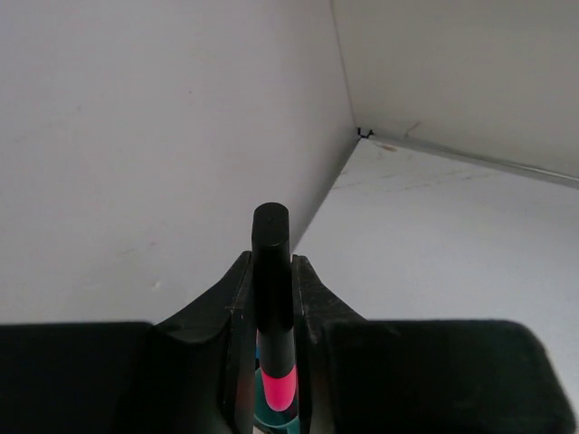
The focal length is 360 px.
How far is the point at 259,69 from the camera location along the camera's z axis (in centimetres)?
43.2

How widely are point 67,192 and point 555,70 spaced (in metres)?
0.556

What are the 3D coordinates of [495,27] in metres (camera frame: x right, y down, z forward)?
(0.251, -0.240, 0.432)

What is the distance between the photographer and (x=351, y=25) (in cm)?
53.4

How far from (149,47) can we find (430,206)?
17.54 inches

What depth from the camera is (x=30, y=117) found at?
0.811 feet

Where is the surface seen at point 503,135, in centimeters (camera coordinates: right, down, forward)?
(33.0, -13.6, 54.8)

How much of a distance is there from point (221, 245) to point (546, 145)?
1.634 feet

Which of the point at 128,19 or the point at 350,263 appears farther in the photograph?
the point at 350,263

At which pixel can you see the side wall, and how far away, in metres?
[136, 136], 0.321 metres

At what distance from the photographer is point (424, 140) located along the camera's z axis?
2.096ft

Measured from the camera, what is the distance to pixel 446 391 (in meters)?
0.030

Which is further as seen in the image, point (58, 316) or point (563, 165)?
point (563, 165)

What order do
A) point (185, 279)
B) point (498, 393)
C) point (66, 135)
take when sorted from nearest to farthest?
point (498, 393) < point (66, 135) < point (185, 279)

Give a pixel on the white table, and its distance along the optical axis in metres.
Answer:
(452,236), 0.524 metres

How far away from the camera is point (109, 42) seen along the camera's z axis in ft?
0.907

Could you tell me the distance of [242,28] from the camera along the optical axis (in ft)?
1.278

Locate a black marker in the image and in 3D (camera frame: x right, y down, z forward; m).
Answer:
(270,237), at (-0.007, 0.005, 0.113)

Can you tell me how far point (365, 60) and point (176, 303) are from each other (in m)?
0.467

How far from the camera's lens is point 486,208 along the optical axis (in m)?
0.536
